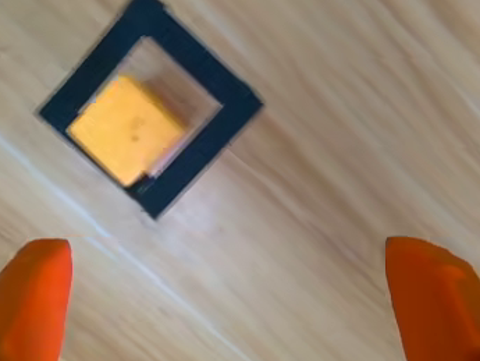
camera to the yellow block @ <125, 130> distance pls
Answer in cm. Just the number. 26.5
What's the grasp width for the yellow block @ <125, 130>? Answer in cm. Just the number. 4.3
